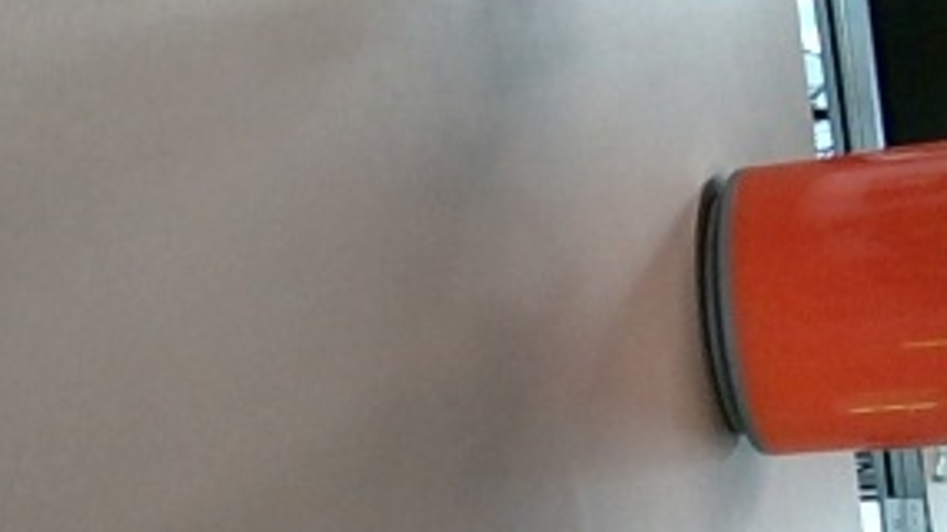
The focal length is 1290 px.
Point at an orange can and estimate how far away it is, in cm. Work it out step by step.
Pixel: (902, 294)
Endpoints: (894, 149), (920, 444)
Apparent size = √((920 - 894)² + (444 - 149)²) = 296 px
Actual size ≈ 16.2 cm
Depth = focal length · actual size / apparent size = 1290 · 16.2 / 296 = 70.6 cm
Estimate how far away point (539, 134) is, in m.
0.52
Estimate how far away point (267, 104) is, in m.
0.34
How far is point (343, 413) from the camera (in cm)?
36.2
